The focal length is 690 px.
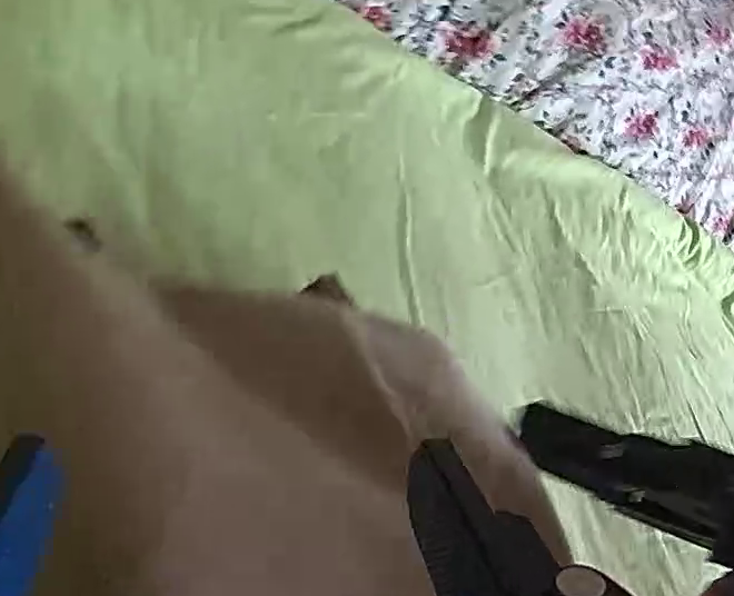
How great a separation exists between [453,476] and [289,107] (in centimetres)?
36.6

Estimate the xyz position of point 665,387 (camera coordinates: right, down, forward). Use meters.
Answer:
(0.285, 0.084, 0.604)

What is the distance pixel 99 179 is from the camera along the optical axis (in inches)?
11.82

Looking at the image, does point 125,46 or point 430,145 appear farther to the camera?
point 430,145

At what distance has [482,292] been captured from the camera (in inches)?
19.22

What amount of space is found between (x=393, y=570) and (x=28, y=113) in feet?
0.84

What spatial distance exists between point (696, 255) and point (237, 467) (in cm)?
83.8

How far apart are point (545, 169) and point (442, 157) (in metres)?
0.16

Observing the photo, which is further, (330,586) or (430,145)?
(430,145)

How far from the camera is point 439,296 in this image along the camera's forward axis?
443 mm

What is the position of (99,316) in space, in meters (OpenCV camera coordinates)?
(-0.078, 0.006, 0.191)

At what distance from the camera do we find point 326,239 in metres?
0.39

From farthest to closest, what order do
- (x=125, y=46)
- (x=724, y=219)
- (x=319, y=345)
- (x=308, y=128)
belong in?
(x=724, y=219) > (x=308, y=128) > (x=125, y=46) > (x=319, y=345)

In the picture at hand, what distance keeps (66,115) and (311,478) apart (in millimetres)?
217

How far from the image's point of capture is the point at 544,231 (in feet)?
2.01

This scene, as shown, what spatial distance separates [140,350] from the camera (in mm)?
193

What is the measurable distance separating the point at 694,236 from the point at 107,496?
87.4cm

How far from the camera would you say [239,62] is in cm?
41.7

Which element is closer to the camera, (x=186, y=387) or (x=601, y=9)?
(x=186, y=387)

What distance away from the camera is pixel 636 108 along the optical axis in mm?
703

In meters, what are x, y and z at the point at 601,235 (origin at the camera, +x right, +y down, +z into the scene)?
(0.245, -0.062, 0.684)

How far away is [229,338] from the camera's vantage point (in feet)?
0.81

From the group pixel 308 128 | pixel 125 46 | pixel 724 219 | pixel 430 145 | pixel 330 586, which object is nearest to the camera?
pixel 330 586
